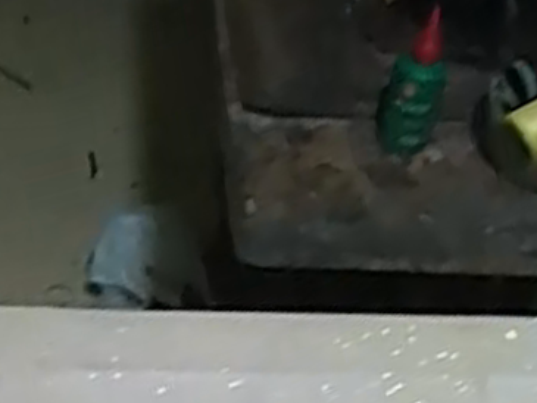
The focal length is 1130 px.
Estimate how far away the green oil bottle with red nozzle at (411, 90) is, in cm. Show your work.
Edge pixels: (436, 6), (398, 157)
True size ~ 12.2 cm
Apparent size = sqrt((436 - 398)**2 + (157 - 6)**2) = 156 px
Distance from the camera = focal length * true size / apparent size = 1130 * 12.2 / 156 = 88.4 cm
